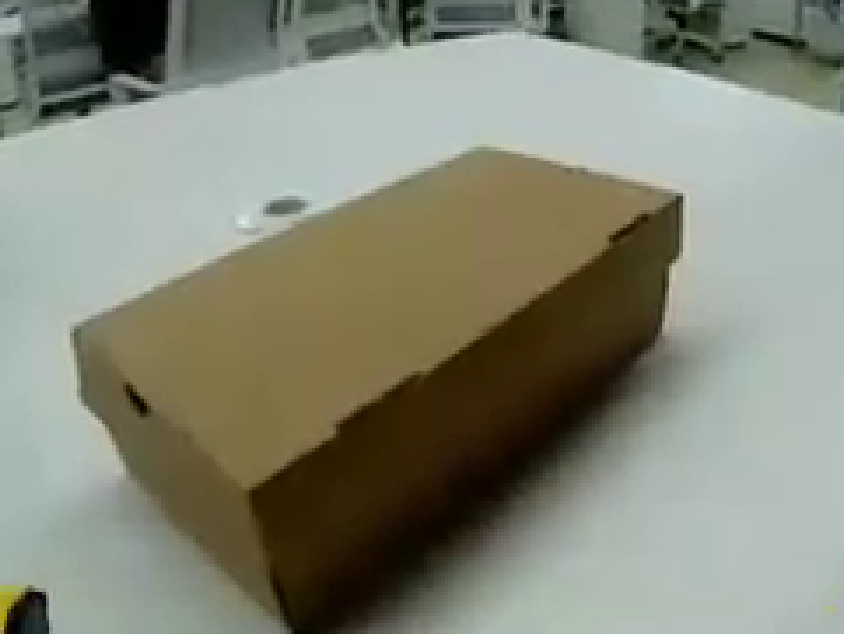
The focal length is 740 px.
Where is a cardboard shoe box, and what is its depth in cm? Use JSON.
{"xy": [313, 397], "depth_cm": 26.3}
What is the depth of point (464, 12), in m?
3.47
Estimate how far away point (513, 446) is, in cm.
34.8
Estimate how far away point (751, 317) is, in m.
0.46
